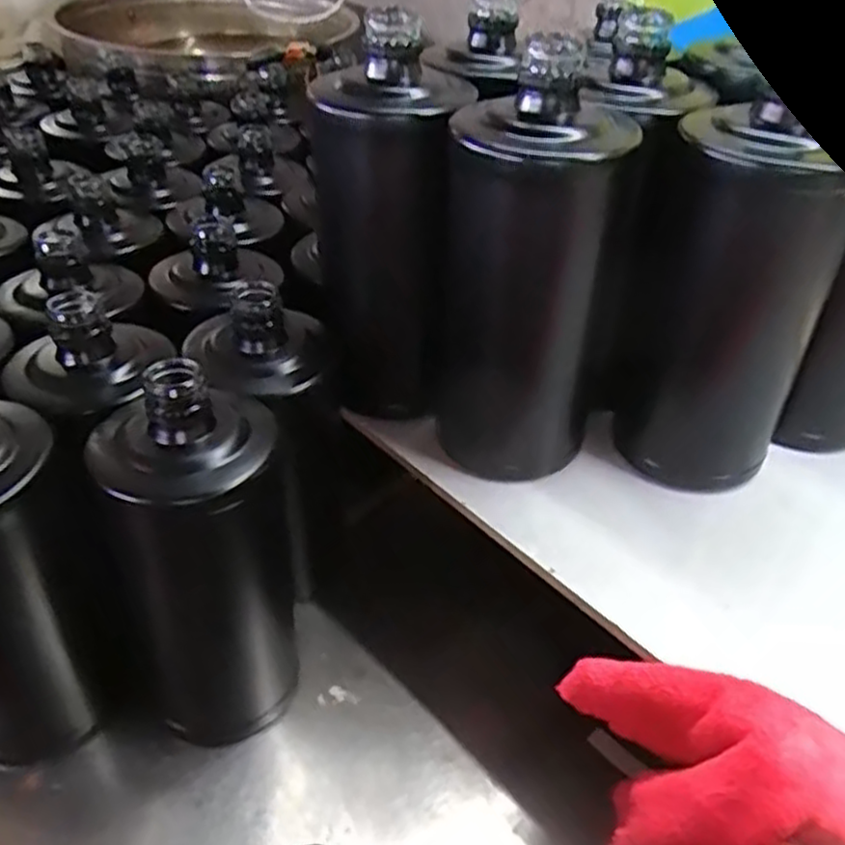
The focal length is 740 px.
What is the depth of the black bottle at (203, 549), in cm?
35.5
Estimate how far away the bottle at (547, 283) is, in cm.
35.1
